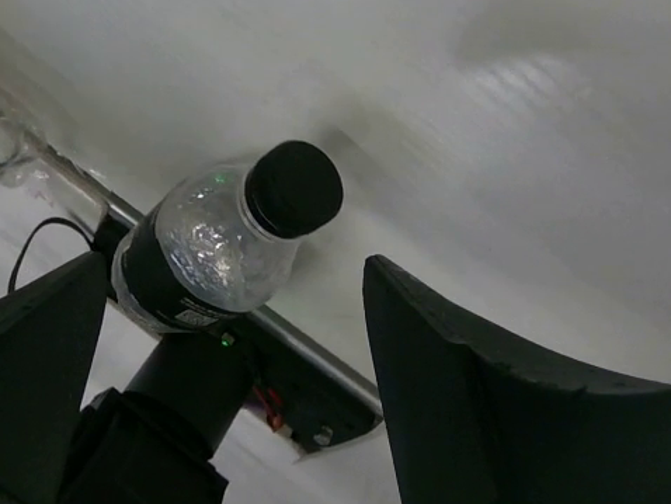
How far forward must the end effector still travel before its fingertips draw even with the bottle @ x=208, y=257? Tell me briefly.
Answer:
Estimated 3.4 cm.
Operator check: the bottle @ x=208, y=257 left or right of TCP? Tell me briefly.
Answer:
The bottle @ x=208, y=257? left.
